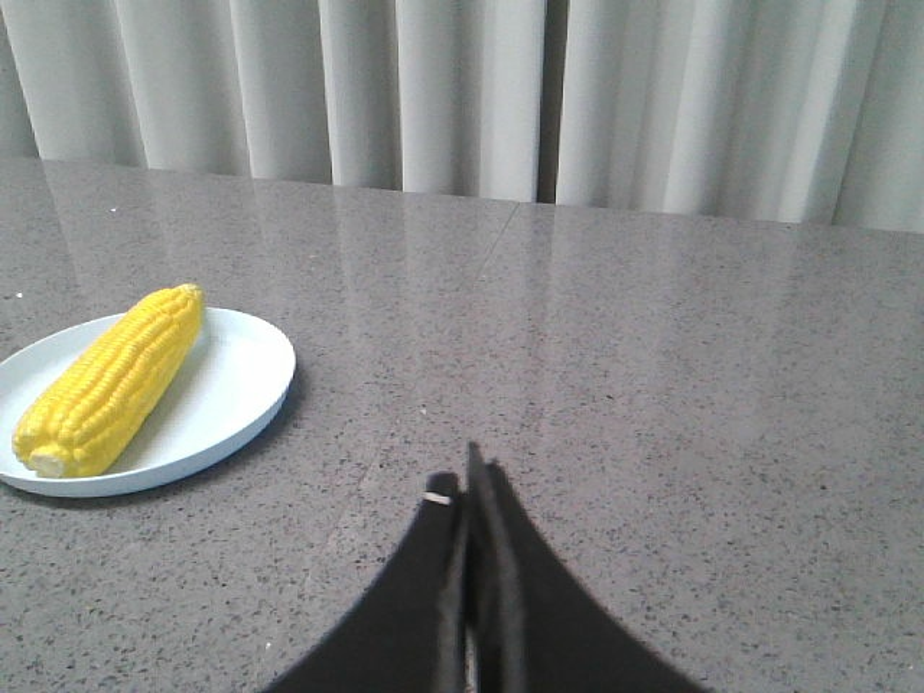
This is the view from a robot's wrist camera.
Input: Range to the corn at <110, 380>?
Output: Approximately 15.4 inches
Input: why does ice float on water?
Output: Ice is less dense than liquid water because its molecules spread out when they freeze.
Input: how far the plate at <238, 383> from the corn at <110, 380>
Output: Approximately 3.3 inches
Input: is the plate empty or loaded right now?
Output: It's loaded, with one item on it.
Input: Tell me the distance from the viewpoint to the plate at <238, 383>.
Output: Approximately 18.0 inches
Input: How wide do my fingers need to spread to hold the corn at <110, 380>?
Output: Approximately 2.1 inches
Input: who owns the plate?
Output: Can't tell from a photo.
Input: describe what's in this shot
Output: An ear of yellow corn lies on a pale round plate at the left of a speckled grey surface, with a pale ridged backdrop behind and a dark pointed shape at the bottom.
